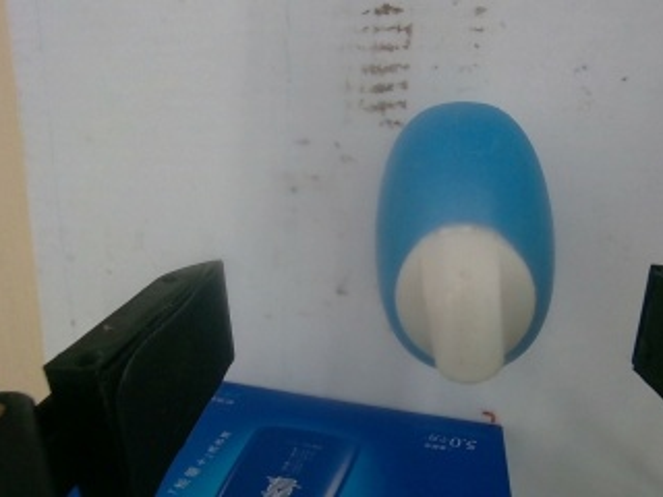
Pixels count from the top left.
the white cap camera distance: 10 cm.
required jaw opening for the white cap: 3 cm.
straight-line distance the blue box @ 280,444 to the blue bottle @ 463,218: 23 cm.
